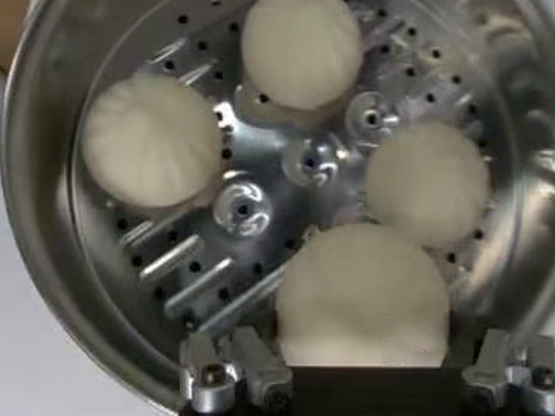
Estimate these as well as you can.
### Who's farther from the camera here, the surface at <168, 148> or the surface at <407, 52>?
The surface at <407, 52>.

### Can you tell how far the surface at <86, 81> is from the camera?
31.3 cm.

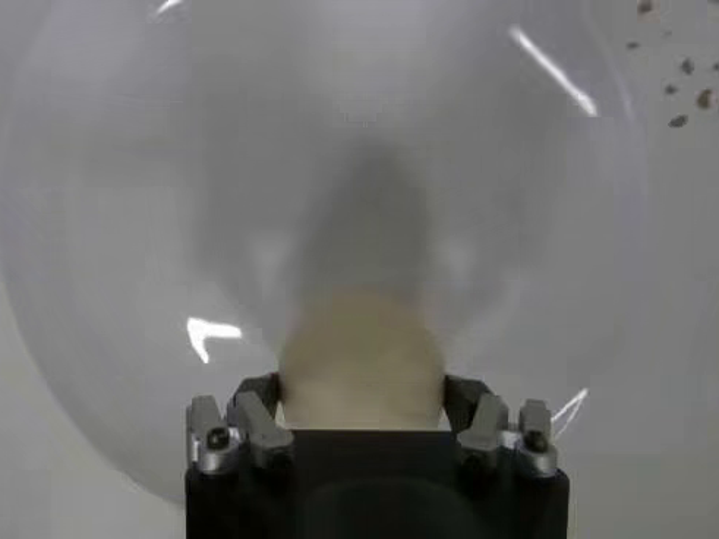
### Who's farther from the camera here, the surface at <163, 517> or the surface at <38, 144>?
The surface at <163, 517>.

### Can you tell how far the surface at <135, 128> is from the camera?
23.3 cm.

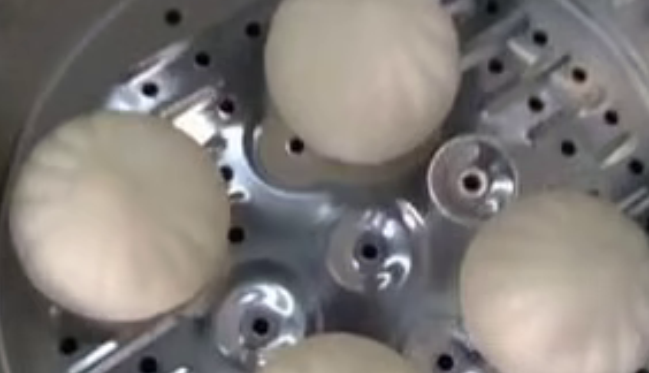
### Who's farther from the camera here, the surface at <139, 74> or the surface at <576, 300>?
The surface at <139, 74>.

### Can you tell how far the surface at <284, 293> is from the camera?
28.8 cm.

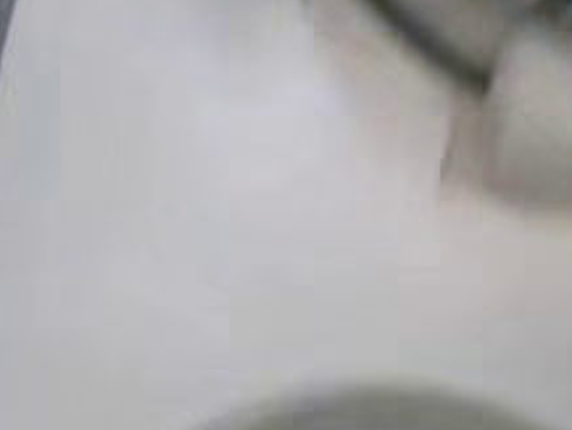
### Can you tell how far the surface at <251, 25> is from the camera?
45.1 cm.

